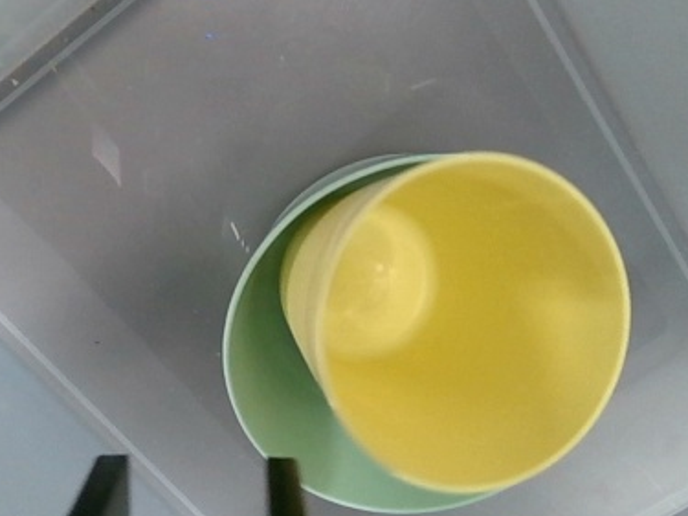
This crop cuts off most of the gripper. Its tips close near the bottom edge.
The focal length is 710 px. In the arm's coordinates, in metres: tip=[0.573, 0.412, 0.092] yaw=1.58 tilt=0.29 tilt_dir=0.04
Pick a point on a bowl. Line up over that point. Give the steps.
Bowl: at (272, 388)
Going straight down, the gripper lands at: (208, 302)
Error right in the picture ≈ 0.021 m
Error up in the picture ≈ -0.020 m
Picture right, in the arm's axes = (cos(yaw), sin(yaw)) = (cos(1.58), sin(1.58)) = (-0.009, 1.000)
Picture up, in the arm's axes = (-sin(yaw), cos(yaw)) = (-1.000, -0.009)
Move = error right * picture right + error up * picture up = 0.021 * (-0.009, 1.000) + (-0.020) * (-1.000, -0.009) = (0.020, 0.021) m
Target = tip + move = (0.573, 0.412) + (0.020, 0.021) = (0.593, 0.433) m
Length of the move = sqrt(0.020^2 + 0.021^2) = 0.029 m
Lined up to begin with (within 0.02 m)? 0.029 >= 0.02, so no
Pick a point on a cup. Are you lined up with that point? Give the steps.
Cup: at (474, 333)
Going straight down, the gripper lands at: (208, 302)
Error right in the picture ≈ 0.087 m
Error up in the picture ≈ 0.000 m
Picture right, in the arm's axes = (cos(yaw), sin(yaw)) = (cos(1.58), sin(1.58)) = (-0.009, 1.000)
Picture up, in the arm's axes = (-sin(yaw), cos(yaw)) = (-1.000, -0.009)
Move = error right * picture right + error up * picture up = 0.087 * (-0.009, 1.000) + 0.000 * (-1.000, -0.009) = (-0.001, 0.087) m
Target = tip + move = (0.573, 0.412) + (-0.001, 0.087) = (0.572, 0.499) m
Length of the move = sqrt((-0.001)^2 + 0.087^2) = 0.087 m
Lined up (within 0.02 m)? 0.087 >= 0.02, so no
